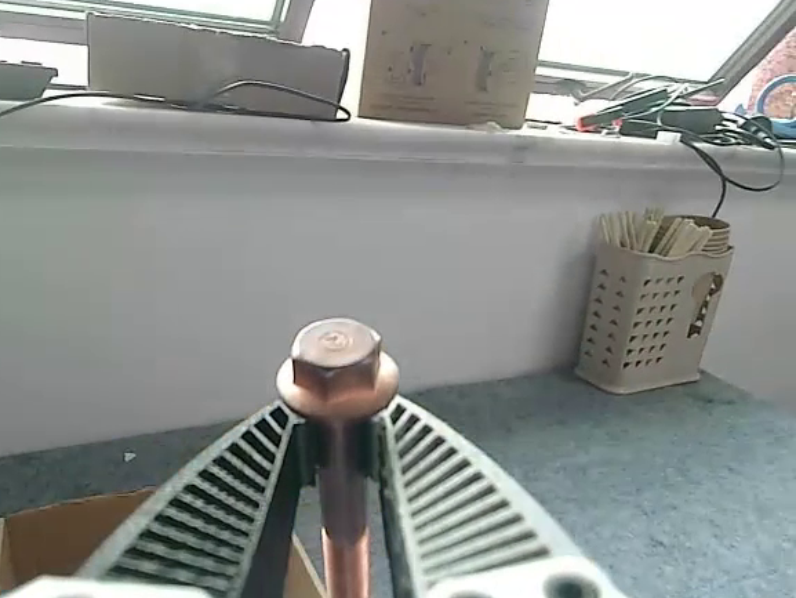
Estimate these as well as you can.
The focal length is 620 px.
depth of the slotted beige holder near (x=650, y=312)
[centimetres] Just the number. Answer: 64.4
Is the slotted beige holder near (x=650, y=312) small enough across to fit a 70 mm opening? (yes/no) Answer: no
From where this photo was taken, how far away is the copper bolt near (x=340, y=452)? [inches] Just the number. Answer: 4.7
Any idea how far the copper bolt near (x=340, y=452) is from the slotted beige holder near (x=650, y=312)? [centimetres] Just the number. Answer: 60.8
